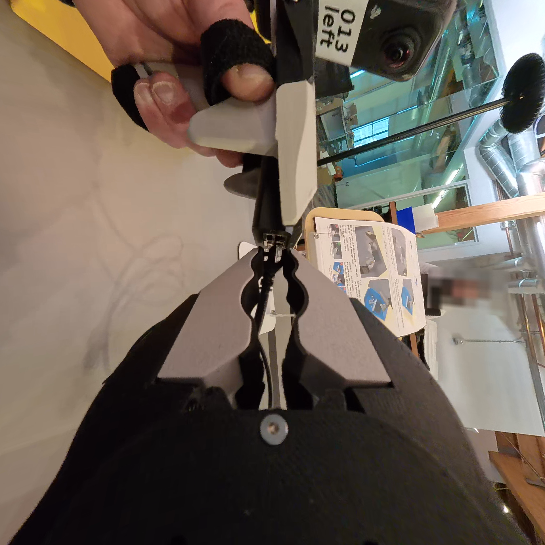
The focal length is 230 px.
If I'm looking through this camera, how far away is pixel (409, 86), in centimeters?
468.5 centimeters
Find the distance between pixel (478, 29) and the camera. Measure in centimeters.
321.9 centimeters
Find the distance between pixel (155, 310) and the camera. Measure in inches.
12.4 inches
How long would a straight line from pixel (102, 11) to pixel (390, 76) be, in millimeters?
177 millimeters
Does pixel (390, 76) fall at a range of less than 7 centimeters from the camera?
nope
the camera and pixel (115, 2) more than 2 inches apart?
yep
